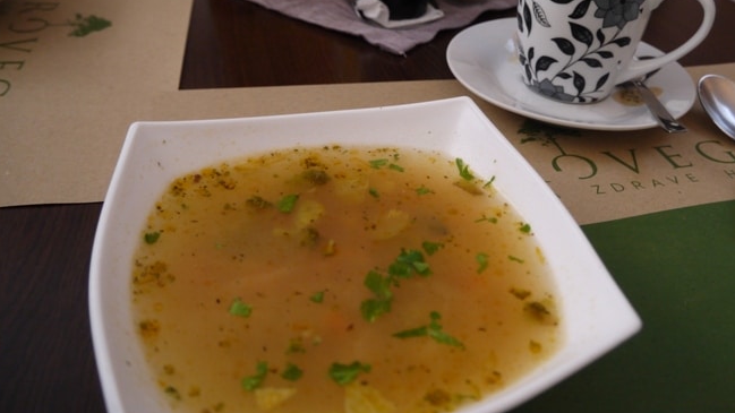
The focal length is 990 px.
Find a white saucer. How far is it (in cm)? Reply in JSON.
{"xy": [511, 94], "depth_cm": 56.8}
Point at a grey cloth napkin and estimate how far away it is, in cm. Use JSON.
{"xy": [345, 17], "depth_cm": 67.1}
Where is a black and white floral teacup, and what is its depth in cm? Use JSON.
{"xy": [594, 5], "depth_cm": 53.6}
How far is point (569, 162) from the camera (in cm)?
53.0
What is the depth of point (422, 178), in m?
0.478
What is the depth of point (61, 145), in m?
0.509
